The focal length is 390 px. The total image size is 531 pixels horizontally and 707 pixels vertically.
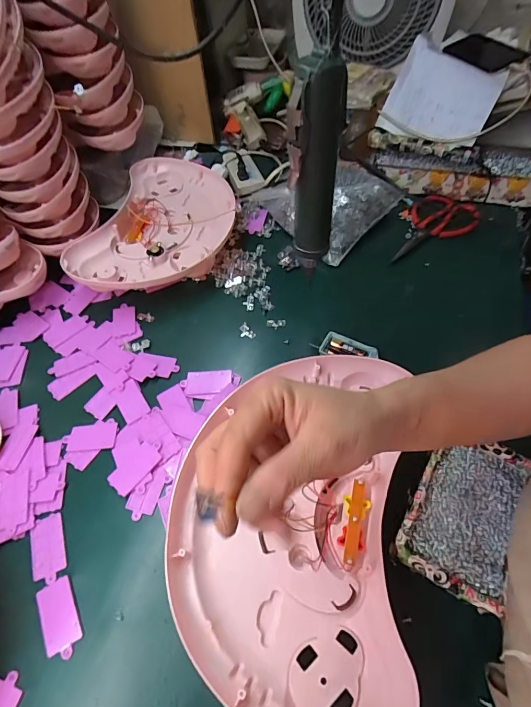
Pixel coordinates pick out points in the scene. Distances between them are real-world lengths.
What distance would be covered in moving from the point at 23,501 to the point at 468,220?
76.1 cm

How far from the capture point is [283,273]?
63.9 cm

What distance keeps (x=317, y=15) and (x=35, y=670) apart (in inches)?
45.70

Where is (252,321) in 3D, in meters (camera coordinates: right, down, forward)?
(-0.020, -0.047, 0.587)

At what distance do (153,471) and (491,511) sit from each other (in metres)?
0.354

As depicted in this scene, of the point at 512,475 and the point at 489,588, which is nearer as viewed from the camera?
the point at 489,588

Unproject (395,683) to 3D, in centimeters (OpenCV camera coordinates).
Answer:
(9.7, 24.7, 29.5)

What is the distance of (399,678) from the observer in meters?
0.296

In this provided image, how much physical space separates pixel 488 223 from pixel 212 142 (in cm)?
60.5

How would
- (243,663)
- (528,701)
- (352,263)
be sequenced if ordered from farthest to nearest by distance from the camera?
1. (352,263)
2. (243,663)
3. (528,701)

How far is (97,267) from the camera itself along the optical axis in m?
0.626

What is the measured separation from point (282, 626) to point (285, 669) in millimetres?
28

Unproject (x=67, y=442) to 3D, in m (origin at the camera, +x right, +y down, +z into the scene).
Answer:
(-0.248, 0.111, 0.494)

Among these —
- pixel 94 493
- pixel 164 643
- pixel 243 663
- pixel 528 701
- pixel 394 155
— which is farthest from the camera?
pixel 394 155

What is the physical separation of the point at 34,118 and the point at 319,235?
45.5 cm

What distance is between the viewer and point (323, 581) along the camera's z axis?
0.349 metres

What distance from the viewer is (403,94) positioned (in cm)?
72.4

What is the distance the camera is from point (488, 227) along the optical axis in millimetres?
667

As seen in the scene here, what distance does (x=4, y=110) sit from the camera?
1.650 ft

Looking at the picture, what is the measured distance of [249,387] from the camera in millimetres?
440

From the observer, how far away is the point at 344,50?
87.7 centimetres

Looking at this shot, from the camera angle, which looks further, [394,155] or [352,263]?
[394,155]

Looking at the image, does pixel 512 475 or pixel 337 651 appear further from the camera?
pixel 512 475
